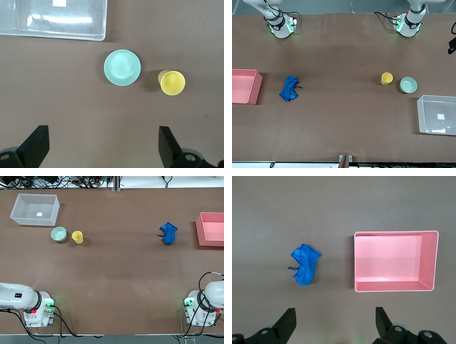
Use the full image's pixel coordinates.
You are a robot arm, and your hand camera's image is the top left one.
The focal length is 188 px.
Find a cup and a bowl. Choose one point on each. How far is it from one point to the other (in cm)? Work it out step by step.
Cup: pixel (173, 82), depth: about 62.6 cm
Bowl: pixel (123, 67), depth: about 65.5 cm
Difference in the image plane: about 17.3 cm
Depth difference = 65.5 - 62.6 = 2.9 cm
Straight-line distance = sqrt(difference in the image plane^2 + depth difference^2) = sqrt(17.3^2 + 2.9^2) = 17.5 cm
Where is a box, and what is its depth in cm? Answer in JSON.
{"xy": [2, 7], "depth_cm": 55.8}
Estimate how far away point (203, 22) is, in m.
0.627
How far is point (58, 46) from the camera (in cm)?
64.2
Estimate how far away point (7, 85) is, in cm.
66.5
